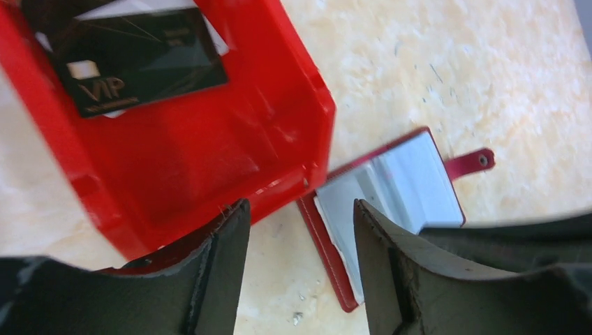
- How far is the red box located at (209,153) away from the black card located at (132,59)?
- Around 7.1 centimeters.
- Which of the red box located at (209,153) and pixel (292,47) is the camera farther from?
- The red box located at (209,153).
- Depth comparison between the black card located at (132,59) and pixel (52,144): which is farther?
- The black card located at (132,59).
